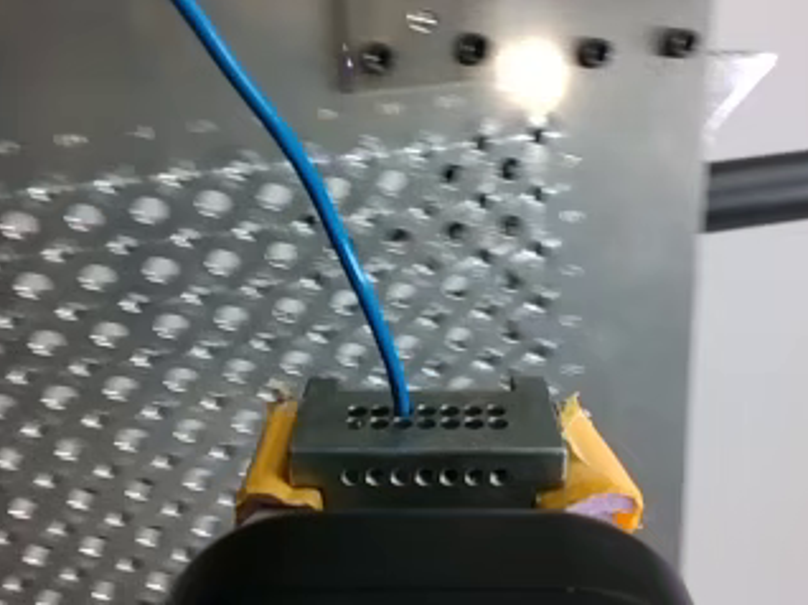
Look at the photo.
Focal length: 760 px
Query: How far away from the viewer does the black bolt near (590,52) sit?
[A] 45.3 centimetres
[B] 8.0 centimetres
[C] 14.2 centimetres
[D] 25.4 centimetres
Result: [D] 25.4 centimetres
